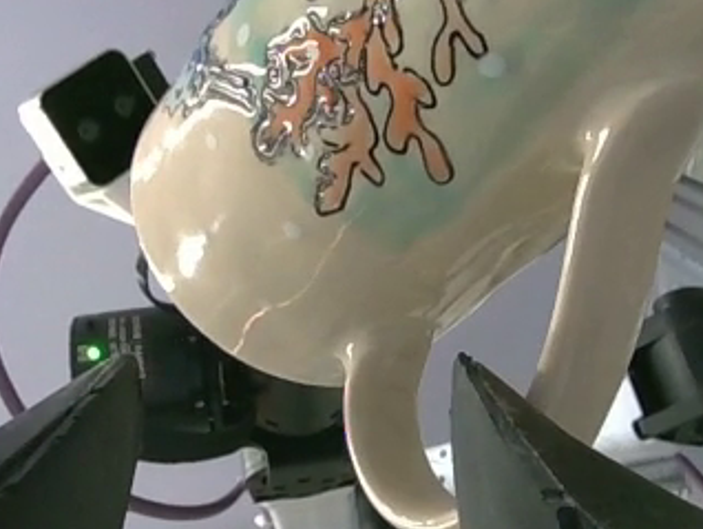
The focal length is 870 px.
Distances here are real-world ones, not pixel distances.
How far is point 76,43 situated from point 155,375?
1.468 feet

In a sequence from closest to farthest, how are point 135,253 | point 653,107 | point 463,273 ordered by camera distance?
point 653,107
point 463,273
point 135,253

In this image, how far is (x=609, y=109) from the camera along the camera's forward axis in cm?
12.9

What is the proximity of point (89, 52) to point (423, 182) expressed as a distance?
628mm

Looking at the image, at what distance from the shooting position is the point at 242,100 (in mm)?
156

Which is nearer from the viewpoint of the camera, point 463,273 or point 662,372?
point 463,273

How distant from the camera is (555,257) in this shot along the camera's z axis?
81.2 cm

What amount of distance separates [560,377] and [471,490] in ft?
0.079

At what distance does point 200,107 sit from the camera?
16.8 cm

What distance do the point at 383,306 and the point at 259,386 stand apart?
20.7 centimetres

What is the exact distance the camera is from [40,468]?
0.315 ft

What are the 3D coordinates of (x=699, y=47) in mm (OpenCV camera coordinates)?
(48, -30, 122)

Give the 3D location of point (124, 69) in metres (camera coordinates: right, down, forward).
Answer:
(-0.088, -0.075, 0.334)

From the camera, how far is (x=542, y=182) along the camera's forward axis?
0.142 meters

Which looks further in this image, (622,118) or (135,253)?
(135,253)

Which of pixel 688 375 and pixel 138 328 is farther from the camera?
pixel 688 375

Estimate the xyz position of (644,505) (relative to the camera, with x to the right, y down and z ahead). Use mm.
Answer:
(28, 23, 84)

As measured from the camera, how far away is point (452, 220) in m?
0.148

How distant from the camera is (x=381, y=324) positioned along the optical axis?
0.556ft

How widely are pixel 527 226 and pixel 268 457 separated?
26.8cm

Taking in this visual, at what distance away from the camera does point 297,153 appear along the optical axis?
0.494ft

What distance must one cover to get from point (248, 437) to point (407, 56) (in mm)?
281

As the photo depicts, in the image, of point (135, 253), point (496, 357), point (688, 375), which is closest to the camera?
point (688, 375)
